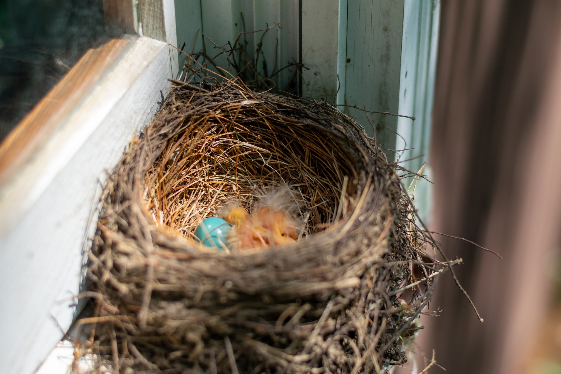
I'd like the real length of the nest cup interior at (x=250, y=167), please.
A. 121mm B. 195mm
A.

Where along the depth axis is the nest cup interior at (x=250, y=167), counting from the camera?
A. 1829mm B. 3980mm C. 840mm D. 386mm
D.

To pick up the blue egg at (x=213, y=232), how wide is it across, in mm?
17mm

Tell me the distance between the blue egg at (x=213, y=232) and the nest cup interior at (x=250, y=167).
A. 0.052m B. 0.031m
A.

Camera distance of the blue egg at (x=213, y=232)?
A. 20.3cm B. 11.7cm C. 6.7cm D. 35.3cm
D.

